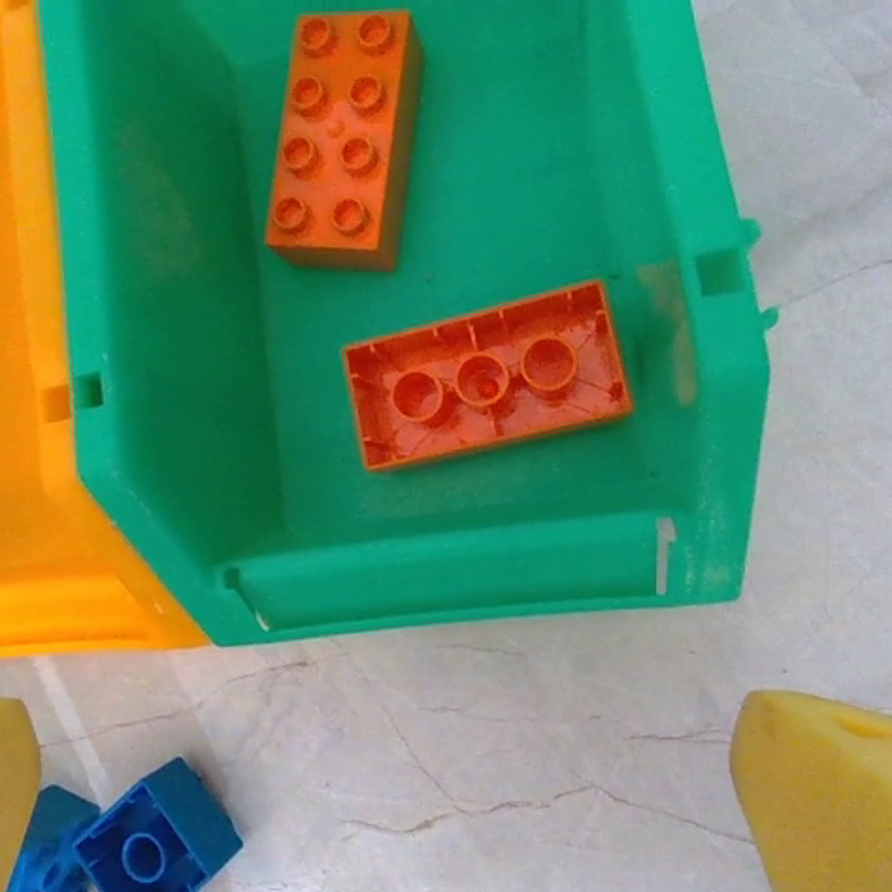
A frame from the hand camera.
(1) distance gripper fingertips→the green bin seen at column 681, row 283? In m, please.
Solution: about 0.082 m
